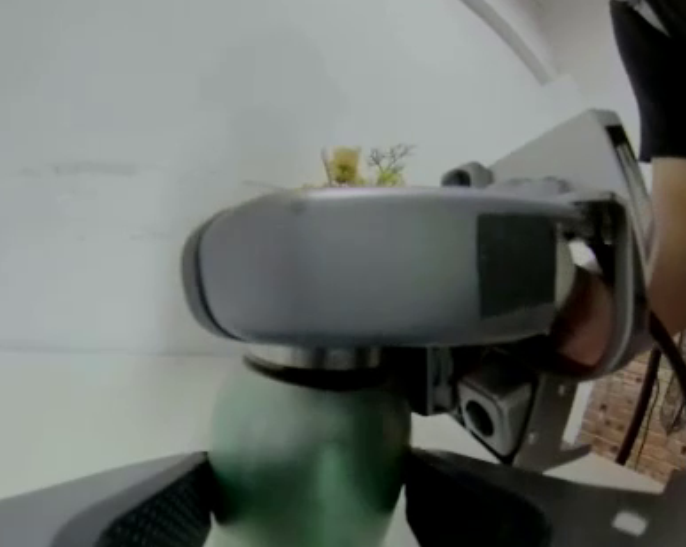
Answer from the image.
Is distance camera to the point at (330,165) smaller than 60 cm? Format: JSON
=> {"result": true}
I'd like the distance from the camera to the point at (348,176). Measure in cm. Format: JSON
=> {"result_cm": 38.2}
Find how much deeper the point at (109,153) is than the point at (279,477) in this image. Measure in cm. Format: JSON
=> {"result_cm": 23.9}
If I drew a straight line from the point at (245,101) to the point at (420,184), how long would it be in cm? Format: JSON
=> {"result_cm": 40.8}
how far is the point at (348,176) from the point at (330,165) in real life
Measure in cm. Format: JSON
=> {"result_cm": 2.9}
